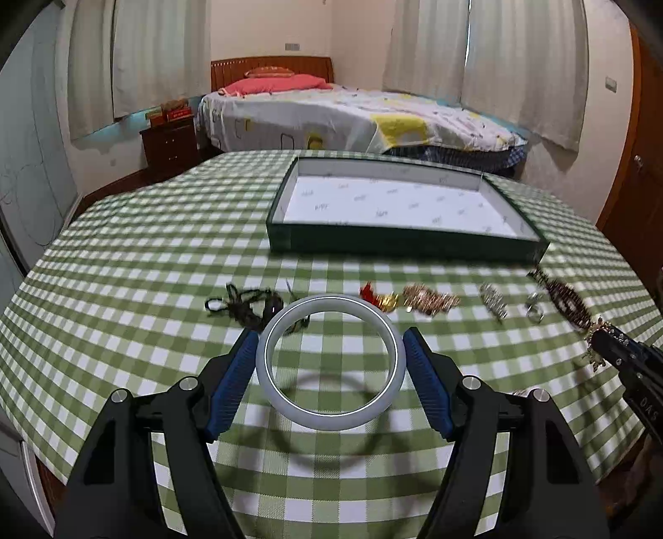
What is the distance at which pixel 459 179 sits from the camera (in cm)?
39.0

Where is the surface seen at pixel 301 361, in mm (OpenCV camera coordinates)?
(-20, 61, 165)

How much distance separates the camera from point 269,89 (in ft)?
5.288

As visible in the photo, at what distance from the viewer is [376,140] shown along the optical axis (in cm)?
56.2

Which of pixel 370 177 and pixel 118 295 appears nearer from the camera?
pixel 118 295

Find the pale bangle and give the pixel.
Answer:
(264, 364)

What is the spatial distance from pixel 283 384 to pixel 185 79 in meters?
2.460

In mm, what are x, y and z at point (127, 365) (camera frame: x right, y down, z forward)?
(-158, 75, 143)

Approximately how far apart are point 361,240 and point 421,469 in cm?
19.2

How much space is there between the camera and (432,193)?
37.0cm

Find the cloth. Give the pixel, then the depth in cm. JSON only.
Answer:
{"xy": [142, 268], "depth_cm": 22.5}

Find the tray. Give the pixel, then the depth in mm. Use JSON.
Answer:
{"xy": [398, 241], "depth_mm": 237}

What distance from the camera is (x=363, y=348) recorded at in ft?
0.571

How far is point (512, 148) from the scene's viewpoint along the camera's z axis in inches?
44.44

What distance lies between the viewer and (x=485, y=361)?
0.531ft

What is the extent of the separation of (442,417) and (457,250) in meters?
0.214

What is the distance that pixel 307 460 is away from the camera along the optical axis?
0.114 m

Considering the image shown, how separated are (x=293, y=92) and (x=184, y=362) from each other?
6.210 ft

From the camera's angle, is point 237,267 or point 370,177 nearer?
point 237,267

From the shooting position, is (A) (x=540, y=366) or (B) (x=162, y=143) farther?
(B) (x=162, y=143)
